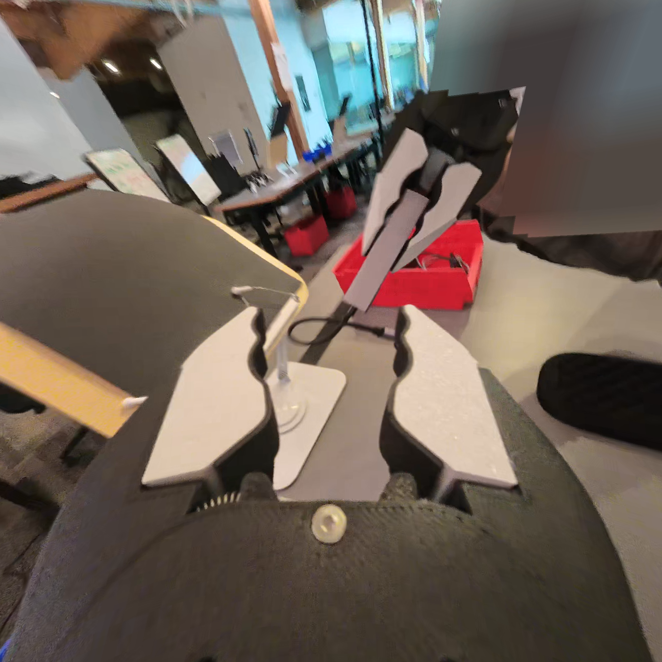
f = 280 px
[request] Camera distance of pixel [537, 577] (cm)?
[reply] That's 4.3 centimeters.
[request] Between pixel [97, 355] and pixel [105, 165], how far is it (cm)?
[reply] Best guess: 131.1 centimeters.
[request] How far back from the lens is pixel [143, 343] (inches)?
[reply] About 12.3 inches.
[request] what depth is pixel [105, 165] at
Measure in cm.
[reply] Approximately 114.7 centimeters.
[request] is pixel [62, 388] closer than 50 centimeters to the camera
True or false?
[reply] true
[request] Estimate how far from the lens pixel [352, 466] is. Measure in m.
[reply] Depth: 0.392 meters.
